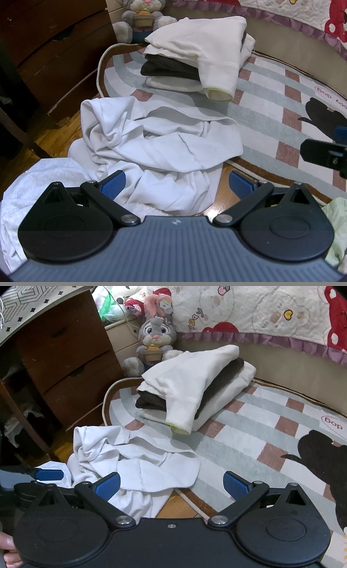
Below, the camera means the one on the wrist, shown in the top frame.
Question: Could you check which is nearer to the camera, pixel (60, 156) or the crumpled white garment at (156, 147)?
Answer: The crumpled white garment at (156, 147) is nearer the lens.

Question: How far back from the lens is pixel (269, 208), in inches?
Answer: Roughly 2.4in from the viewpoint.

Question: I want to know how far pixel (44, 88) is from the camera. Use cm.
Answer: 34.5cm.

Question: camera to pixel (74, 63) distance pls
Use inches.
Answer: Pixel (74, 63) sits about 15.8in away.

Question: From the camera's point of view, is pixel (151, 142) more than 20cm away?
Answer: yep

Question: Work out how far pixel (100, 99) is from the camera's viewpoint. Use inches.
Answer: It's 11.2in away.

